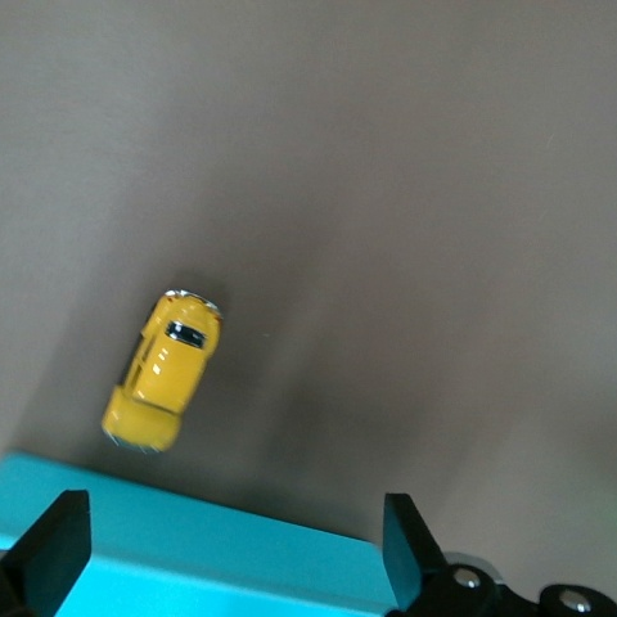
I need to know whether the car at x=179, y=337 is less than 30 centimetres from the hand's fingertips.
yes
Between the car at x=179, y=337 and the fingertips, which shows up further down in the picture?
the fingertips
